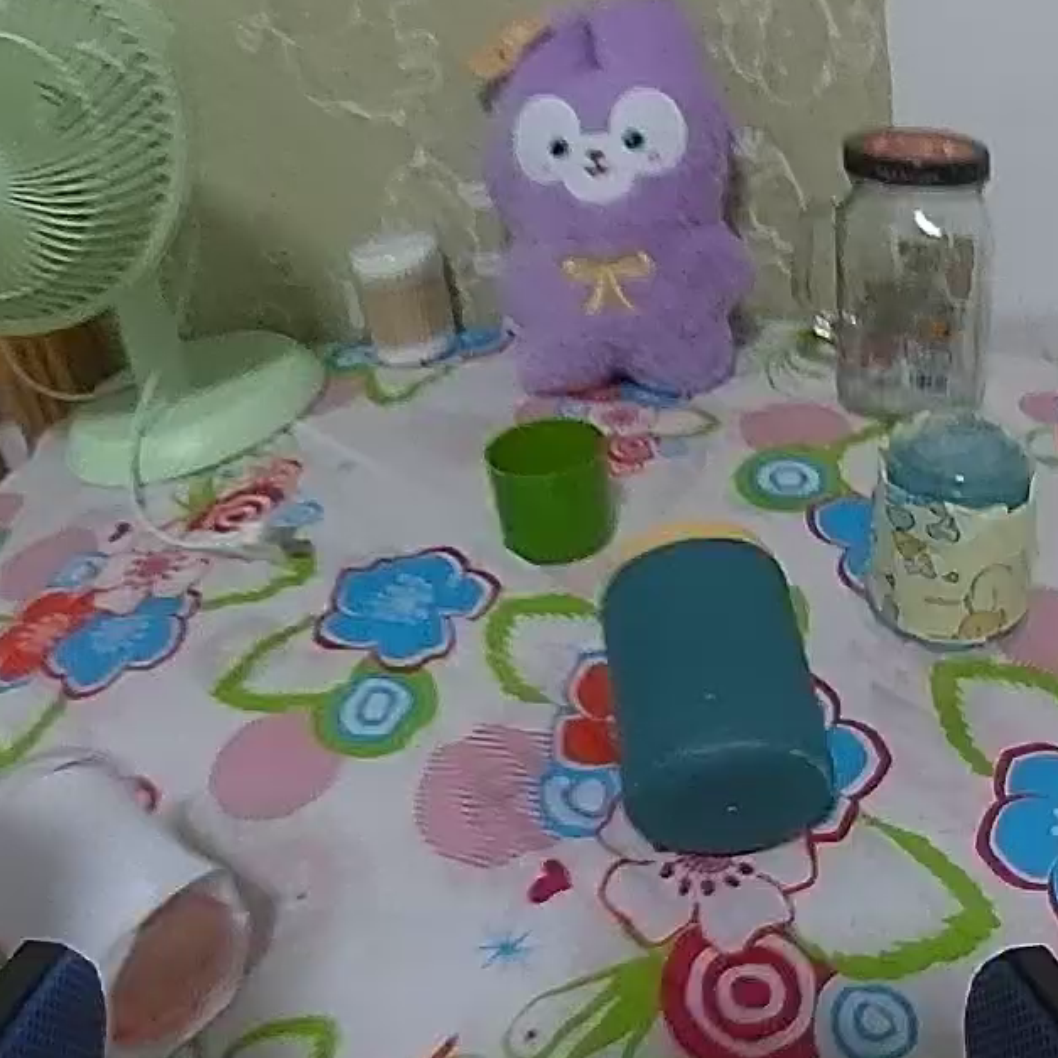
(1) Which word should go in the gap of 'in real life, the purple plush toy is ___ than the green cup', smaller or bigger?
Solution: bigger
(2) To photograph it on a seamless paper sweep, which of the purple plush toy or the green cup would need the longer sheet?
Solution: the purple plush toy
